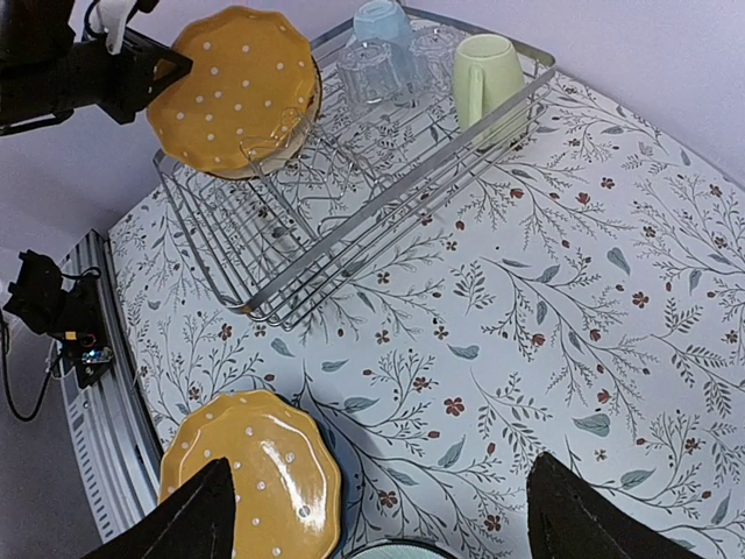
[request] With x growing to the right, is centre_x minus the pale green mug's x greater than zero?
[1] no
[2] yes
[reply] 1
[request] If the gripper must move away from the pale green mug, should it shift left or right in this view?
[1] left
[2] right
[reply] 1
